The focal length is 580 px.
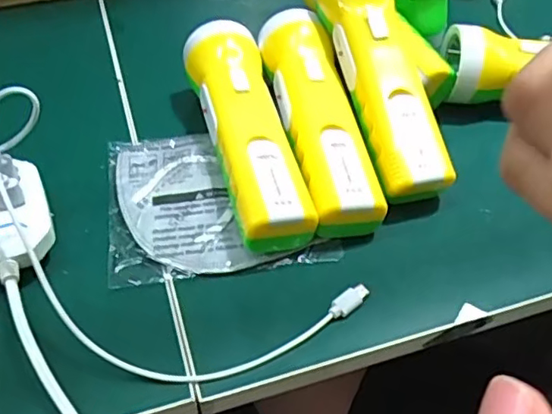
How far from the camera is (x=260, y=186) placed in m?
0.32

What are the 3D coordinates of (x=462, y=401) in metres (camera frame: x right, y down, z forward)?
(0.141, 0.147, 0.442)

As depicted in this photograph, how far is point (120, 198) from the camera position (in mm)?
355

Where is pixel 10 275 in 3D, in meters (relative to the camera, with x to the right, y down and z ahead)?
(-0.136, 0.035, 0.299)

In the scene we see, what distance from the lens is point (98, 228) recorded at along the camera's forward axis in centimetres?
34.6

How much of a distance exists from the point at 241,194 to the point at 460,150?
6.14 inches

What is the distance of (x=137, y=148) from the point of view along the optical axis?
0.38 metres

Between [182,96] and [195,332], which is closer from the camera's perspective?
[195,332]

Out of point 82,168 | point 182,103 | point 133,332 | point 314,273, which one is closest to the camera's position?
point 133,332

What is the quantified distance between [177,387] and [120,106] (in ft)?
0.72

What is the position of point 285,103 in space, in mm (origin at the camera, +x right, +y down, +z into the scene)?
(6, -67, 375)

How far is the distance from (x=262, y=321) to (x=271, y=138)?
0.357 ft

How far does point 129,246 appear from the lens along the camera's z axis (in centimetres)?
33.5

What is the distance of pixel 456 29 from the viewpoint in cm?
40.0

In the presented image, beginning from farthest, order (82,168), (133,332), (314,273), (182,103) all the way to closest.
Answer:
(182,103) → (82,168) → (314,273) → (133,332)

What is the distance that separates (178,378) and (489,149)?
0.25 metres

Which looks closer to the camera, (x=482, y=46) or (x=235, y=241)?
(x=235, y=241)

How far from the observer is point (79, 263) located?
1.086ft

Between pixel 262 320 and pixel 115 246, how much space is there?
9.6 cm

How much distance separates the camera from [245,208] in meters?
0.32

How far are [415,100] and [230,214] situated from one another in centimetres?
13.3

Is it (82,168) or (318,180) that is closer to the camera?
(318,180)

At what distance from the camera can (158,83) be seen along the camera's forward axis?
1.451 feet
